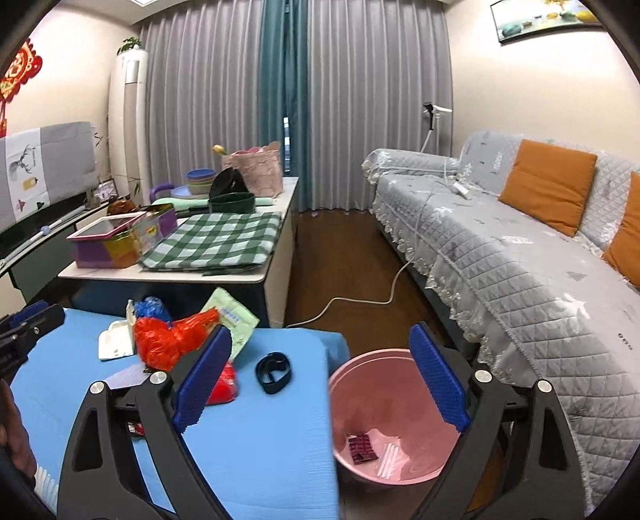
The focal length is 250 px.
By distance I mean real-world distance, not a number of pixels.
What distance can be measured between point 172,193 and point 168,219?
15.66 inches

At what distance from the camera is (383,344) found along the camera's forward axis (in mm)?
775

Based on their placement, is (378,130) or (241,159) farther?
(378,130)

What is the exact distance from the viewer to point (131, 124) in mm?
1338

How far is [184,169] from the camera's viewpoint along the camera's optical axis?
76.93 inches

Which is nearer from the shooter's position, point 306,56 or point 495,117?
point 495,117

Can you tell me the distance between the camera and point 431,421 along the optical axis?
1.226ft

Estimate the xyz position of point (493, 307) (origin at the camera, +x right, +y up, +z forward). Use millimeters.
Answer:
(424, -109, 486)

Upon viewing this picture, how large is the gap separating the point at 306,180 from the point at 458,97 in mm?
1661

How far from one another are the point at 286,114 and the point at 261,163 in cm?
136.7

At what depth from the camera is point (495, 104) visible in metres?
1.13

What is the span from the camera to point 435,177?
153.1cm

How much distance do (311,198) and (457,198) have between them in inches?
55.60

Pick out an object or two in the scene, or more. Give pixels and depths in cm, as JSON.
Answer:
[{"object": "pink bin", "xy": [394, 416], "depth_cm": 45.4}]

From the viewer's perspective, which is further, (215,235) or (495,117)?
(495,117)

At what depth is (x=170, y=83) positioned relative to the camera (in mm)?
1527

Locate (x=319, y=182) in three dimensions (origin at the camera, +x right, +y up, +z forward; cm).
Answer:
(-0.8, 71.7, 212.1)

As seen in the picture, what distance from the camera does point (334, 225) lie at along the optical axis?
6.127 ft
